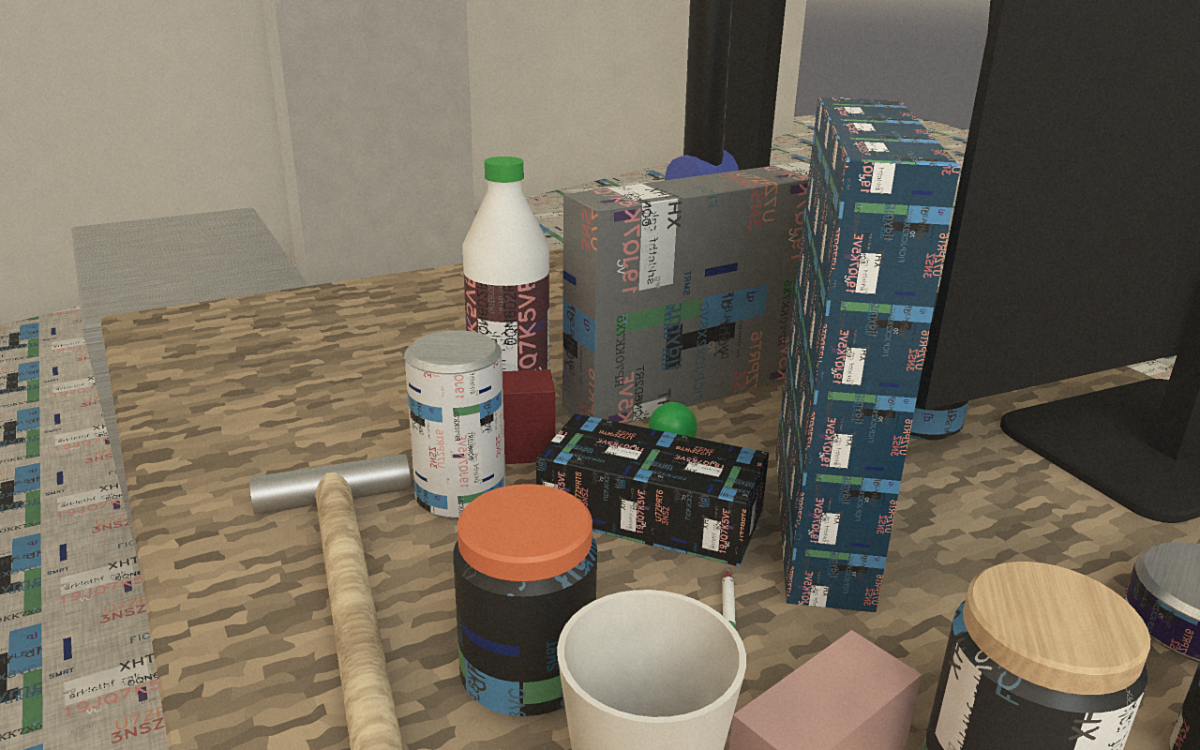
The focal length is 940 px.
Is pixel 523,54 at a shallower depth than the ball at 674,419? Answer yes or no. no
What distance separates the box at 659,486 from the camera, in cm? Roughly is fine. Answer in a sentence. It's 62 centimetres away.
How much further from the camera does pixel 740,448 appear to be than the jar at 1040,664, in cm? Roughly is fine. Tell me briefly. Approximately 27 centimetres.
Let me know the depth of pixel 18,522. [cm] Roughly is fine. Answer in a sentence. That's 194 centimetres.
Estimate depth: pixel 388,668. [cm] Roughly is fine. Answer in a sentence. I'd estimate 54 centimetres.
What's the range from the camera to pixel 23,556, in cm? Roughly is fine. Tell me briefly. 184 centimetres.
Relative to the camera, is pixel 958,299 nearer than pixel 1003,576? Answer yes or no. no
